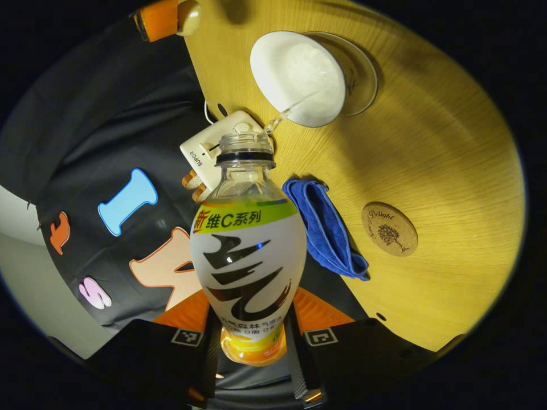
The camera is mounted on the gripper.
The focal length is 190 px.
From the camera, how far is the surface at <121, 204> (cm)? 52.9
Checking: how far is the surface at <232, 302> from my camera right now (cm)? 7.1
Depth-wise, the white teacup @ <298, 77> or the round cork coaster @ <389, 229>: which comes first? white teacup
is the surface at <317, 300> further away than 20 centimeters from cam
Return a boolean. False
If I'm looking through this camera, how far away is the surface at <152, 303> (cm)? 52.5
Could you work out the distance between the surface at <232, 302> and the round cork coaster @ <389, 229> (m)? 0.222
